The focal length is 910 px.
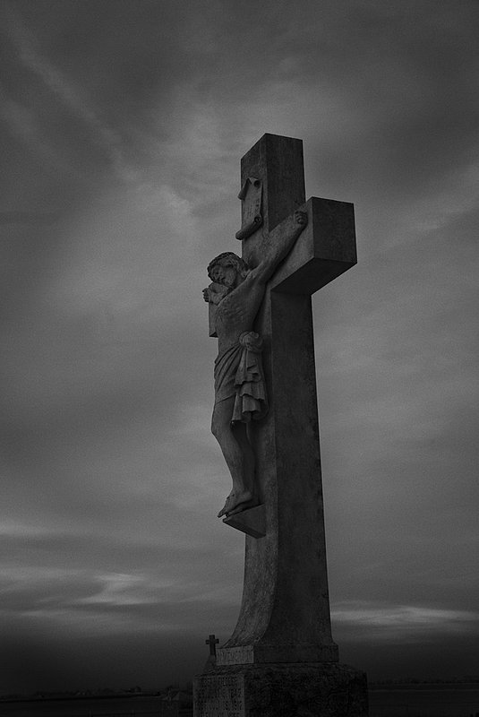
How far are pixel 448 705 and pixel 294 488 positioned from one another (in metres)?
70.0

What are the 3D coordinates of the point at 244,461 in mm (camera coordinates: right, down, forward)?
(47, 889, 7898)

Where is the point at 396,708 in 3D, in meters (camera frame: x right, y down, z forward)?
(11.89, 26.53, 69.12)

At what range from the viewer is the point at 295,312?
8.30 meters

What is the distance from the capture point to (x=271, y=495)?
24.8 ft

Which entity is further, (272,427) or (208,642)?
(208,642)

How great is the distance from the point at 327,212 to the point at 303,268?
52 cm

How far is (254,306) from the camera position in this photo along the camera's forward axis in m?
8.38

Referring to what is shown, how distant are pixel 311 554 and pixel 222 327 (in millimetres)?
2313

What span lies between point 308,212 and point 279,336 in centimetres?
112

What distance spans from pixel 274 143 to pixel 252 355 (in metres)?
2.36

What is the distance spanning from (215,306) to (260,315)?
2.64 feet

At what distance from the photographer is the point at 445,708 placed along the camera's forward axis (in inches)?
2547

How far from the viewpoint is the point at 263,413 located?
7.88 m

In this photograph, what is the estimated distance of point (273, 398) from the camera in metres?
7.85

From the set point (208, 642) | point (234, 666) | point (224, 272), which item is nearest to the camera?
point (234, 666)

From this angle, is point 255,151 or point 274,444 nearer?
point 274,444

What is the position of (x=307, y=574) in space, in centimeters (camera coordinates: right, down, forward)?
(55, 174, 734)

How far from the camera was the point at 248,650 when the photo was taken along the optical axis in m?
6.98

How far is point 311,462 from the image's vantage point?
771cm

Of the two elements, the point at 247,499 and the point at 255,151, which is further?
the point at 255,151

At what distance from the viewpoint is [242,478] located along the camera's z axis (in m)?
7.84

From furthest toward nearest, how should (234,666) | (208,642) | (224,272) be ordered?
(208,642) > (224,272) > (234,666)
